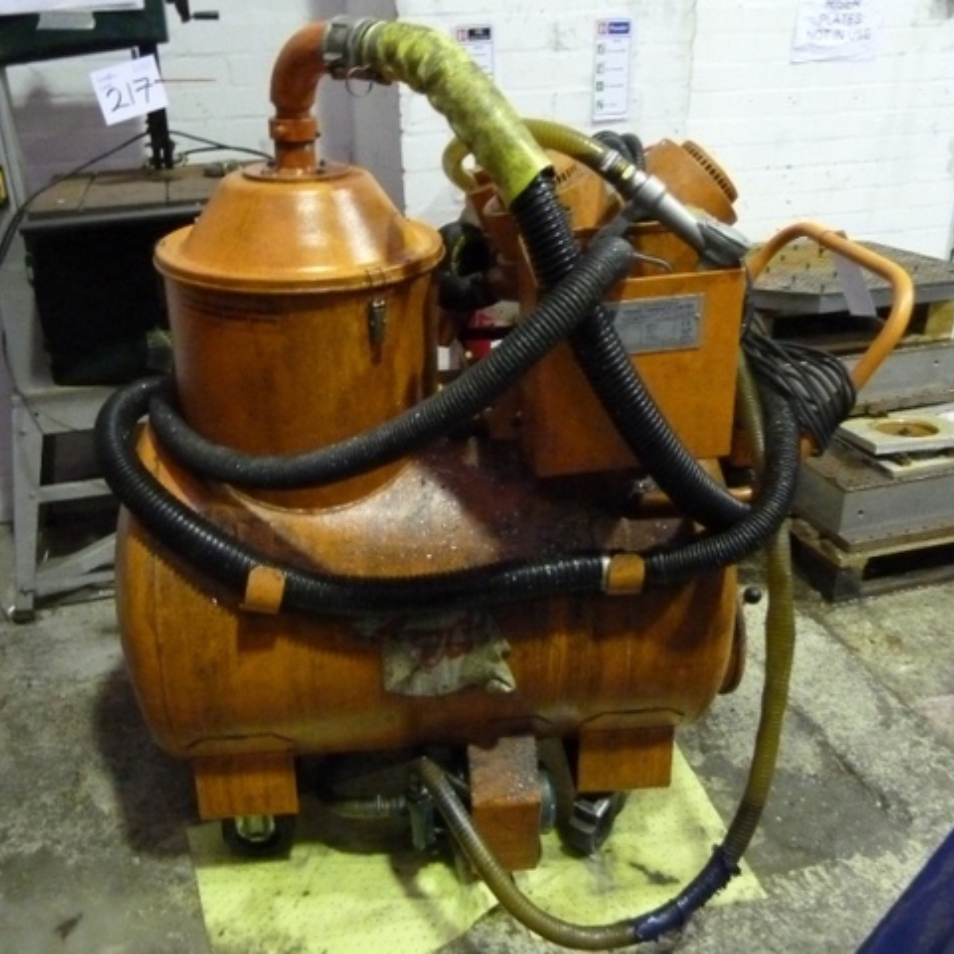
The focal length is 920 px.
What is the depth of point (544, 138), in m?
1.28
